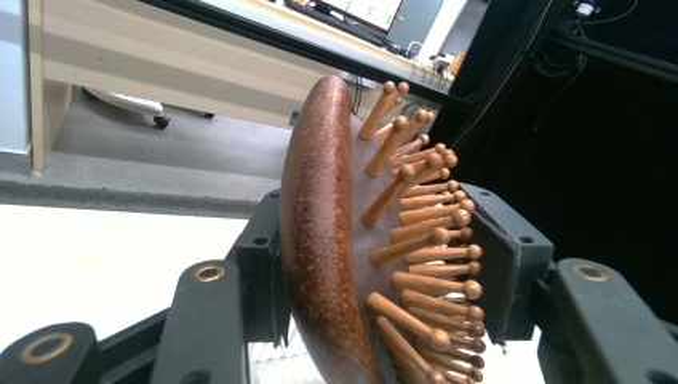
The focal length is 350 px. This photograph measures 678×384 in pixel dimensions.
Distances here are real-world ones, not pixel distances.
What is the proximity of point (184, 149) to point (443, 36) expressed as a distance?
13.965ft

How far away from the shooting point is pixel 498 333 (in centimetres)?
8.0

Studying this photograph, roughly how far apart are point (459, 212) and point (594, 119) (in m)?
1.37

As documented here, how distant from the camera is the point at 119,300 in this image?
23.9cm

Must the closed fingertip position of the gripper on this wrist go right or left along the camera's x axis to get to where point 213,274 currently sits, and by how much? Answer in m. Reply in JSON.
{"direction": "left", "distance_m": 0.035}

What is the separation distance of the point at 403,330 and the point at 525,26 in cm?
137.8

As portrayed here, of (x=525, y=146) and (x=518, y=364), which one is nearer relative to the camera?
(x=518, y=364)

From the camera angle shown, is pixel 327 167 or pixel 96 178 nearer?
pixel 327 167

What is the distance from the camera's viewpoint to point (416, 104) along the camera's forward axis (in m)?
1.59

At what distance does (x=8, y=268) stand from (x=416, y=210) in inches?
11.45

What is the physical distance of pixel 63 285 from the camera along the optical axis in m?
0.23

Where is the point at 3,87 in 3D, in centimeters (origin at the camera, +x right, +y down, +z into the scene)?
(-93.0, -29.1, 95.7)

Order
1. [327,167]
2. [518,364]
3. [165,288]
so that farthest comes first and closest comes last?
[518,364] > [165,288] > [327,167]

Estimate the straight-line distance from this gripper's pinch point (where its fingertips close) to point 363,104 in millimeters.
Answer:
1396

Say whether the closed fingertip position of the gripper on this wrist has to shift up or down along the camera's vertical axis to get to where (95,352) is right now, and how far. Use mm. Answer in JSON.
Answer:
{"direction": "down", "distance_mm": 18}

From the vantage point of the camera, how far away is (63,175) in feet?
3.78

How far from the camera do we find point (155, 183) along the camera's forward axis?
130.7 centimetres

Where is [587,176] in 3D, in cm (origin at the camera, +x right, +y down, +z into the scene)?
(84.3, -5.3, 117.0)

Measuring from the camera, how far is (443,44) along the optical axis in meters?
4.71

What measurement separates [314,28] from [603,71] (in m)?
0.97

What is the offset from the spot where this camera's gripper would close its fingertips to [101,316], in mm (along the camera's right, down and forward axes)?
(-162, 72, 106)

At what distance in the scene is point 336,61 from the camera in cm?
100.0

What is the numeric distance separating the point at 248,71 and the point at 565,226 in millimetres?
1245

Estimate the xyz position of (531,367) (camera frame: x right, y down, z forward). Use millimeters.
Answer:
(187, 171, 336)

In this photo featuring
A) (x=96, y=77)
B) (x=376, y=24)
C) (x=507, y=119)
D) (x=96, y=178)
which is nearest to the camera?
(x=96, y=77)

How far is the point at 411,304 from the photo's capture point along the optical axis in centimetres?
8.2
